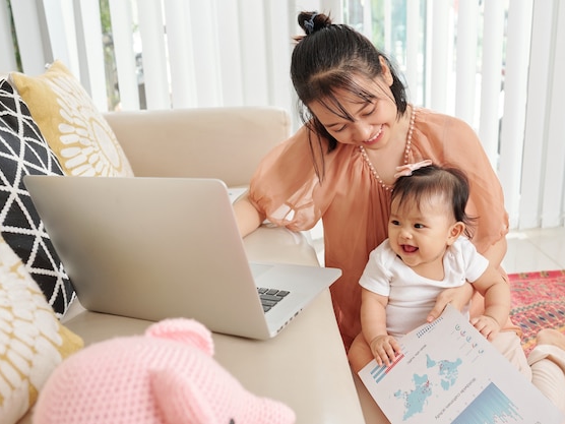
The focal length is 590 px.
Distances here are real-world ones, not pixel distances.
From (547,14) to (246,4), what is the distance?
1.09 m

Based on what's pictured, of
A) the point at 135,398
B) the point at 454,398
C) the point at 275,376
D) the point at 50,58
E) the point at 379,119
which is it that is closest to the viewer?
the point at 135,398

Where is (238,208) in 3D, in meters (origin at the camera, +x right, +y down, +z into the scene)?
(-0.09, -0.01, 1.21)

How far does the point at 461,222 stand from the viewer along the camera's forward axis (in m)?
1.05

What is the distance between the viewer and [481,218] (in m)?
1.13

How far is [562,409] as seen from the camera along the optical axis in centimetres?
106

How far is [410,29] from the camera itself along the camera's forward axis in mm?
2139

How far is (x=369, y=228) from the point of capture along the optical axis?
122 cm

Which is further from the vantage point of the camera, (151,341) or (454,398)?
(454,398)

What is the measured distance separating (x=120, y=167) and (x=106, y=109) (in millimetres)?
942

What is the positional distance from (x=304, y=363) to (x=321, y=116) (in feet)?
1.57

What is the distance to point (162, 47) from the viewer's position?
212cm

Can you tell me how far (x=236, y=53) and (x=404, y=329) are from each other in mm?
1386

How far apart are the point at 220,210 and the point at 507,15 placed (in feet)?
6.16

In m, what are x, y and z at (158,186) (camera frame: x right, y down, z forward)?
(-0.14, -0.03, 0.69)

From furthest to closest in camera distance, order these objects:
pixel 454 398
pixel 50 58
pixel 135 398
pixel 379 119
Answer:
pixel 50 58, pixel 379 119, pixel 454 398, pixel 135 398

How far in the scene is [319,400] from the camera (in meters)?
0.67

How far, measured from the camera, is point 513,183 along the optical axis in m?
2.35

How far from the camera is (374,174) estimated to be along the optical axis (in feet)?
3.88

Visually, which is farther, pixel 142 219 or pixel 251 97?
pixel 251 97

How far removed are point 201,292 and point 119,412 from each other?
1.14ft

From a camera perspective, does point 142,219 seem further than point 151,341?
Yes

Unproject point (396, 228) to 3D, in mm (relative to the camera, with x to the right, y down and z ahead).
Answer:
(204, 29, 1047)
